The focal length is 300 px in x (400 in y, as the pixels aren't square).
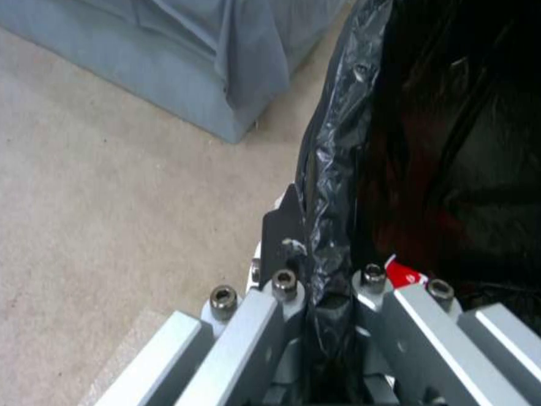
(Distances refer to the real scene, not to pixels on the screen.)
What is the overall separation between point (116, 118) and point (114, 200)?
22.0cm

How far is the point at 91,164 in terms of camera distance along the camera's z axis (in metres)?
0.665

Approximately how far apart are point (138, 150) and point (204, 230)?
0.248m

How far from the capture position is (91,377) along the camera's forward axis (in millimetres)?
432

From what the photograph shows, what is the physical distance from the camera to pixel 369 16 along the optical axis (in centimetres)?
11.7

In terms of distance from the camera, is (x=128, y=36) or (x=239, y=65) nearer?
(x=239, y=65)

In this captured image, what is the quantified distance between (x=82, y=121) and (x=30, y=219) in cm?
24.2

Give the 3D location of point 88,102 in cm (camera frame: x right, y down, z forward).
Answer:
(-48.0, -19.9, 78.7)

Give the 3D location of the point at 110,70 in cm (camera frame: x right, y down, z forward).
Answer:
(-42.4, -26.4, 79.3)

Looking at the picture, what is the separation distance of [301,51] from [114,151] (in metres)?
0.476

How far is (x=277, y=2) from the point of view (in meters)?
0.545

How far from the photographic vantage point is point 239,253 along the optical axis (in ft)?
1.802

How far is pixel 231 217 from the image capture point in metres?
0.595

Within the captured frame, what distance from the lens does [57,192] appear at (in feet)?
2.030

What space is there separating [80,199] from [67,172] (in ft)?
0.261

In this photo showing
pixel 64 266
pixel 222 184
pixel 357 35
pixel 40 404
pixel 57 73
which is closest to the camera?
pixel 357 35

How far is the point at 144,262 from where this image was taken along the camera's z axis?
537 mm

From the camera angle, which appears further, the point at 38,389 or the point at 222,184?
the point at 222,184

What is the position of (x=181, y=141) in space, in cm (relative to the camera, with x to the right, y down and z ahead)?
(-20.9, -10.8, 71.0)

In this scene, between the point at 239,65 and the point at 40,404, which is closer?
the point at 40,404

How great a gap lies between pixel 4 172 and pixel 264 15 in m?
0.615

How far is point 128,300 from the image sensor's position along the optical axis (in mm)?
497

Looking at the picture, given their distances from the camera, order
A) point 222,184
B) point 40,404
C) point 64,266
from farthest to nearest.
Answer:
1. point 222,184
2. point 64,266
3. point 40,404
